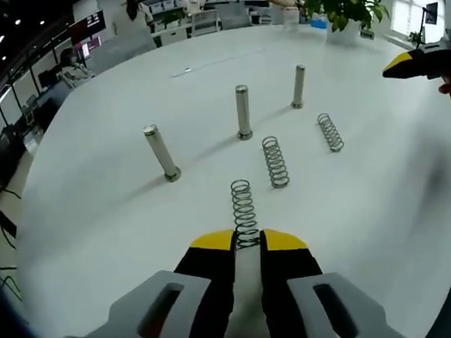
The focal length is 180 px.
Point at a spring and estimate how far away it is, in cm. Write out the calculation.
Pixel: (245, 210)
Edge pixels: (233, 215), (255, 213)
Size in pixels = √((255 − 233)² + (215 − 213)²) = 22 px
Actual size ≈ 1.7 cm
Distance = focal length × actual size / size in pixels = 180 × 1.7 / 22 = 13.9 cm
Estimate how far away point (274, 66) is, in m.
0.37
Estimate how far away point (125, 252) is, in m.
0.10
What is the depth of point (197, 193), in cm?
14.9
